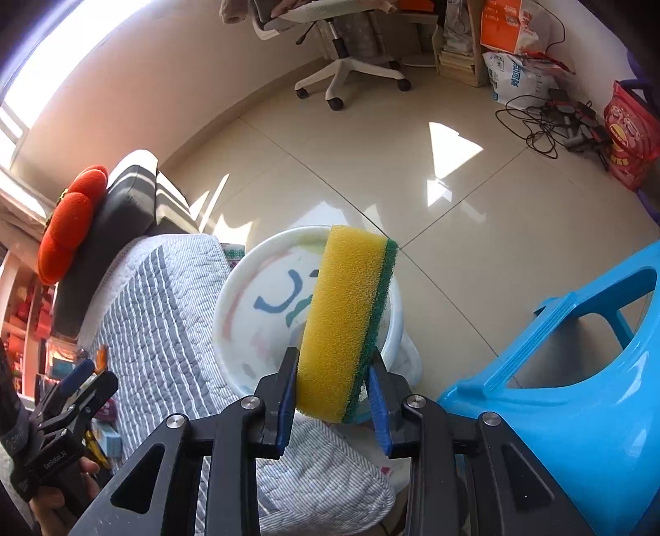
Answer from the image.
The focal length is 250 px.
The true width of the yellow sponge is 0.031 metres.
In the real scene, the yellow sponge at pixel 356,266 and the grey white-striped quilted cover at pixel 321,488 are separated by 0.235 metres, point to point.
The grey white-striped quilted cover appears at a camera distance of 0.202 metres.
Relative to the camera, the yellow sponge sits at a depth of 0.107 metres.
